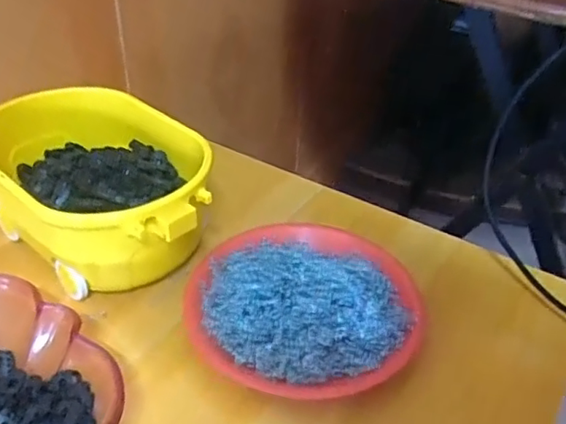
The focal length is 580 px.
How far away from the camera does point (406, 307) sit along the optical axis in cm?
48.3

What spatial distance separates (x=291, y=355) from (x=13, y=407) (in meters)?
0.198

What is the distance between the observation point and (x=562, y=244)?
55.19 inches

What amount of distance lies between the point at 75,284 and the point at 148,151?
14.7 cm

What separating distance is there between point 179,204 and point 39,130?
229 millimetres

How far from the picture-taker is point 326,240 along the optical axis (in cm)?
55.1

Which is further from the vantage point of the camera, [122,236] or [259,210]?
[259,210]

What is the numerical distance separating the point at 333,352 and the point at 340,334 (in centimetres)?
1.7

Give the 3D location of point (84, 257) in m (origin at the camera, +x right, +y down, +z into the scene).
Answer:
(-0.162, 0.037, 0.476)

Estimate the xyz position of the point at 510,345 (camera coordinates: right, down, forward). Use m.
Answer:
(0.204, 0.120, 0.523)

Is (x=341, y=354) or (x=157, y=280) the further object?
(x=157, y=280)

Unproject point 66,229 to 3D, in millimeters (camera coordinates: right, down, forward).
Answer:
(-169, 13, 455)

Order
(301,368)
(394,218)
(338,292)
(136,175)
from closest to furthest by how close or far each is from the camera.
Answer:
1. (301,368)
2. (338,292)
3. (136,175)
4. (394,218)

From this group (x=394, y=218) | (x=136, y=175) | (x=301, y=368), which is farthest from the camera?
(x=394, y=218)

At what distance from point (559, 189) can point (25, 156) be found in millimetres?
1181

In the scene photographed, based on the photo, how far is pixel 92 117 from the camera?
60.6 centimetres

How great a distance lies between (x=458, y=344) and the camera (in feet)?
1.748

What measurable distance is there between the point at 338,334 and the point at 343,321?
12 millimetres

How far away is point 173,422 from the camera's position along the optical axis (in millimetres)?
443

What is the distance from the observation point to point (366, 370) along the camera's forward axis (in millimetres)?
441

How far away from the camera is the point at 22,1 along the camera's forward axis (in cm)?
65.7

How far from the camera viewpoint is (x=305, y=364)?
1.470ft

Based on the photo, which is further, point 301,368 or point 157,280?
point 157,280
